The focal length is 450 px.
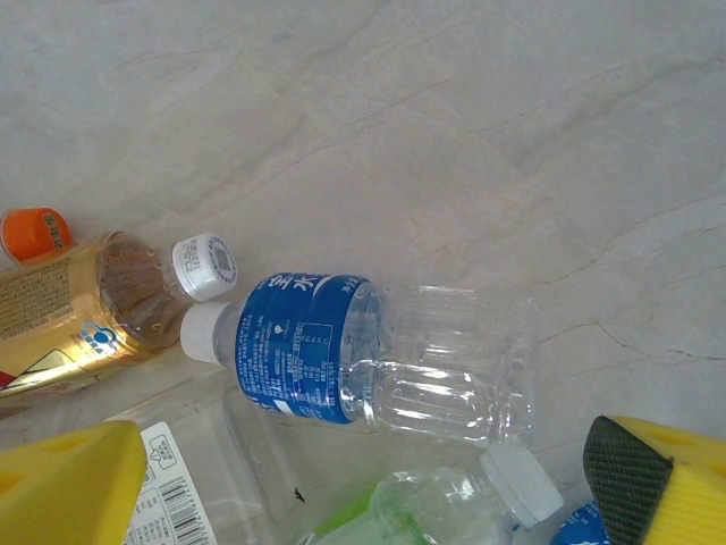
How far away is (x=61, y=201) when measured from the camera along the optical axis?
275 mm

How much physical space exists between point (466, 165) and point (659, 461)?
181mm

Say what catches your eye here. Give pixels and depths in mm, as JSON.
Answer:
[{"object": "blue-labelled bottle", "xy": [342, 363], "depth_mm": 170}]

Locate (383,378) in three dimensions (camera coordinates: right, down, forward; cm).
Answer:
(1.0, 4.0, 16.9)

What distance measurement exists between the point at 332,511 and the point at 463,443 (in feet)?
0.244

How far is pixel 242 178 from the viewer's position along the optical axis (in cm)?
25.4

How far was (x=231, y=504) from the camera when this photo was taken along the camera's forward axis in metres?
0.184

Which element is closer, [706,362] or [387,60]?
[706,362]

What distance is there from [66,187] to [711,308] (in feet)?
1.177

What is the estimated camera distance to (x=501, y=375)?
0.159 meters

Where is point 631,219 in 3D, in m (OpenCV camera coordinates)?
(0.132, -0.026, 0.213)

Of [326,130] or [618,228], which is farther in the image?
[326,130]

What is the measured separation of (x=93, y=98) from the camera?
27.9cm

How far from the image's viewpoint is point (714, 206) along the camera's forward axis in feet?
0.679

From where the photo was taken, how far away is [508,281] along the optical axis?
221 mm

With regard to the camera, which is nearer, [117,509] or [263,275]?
[117,509]

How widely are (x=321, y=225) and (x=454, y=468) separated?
140 millimetres

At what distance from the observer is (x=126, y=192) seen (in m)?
0.267
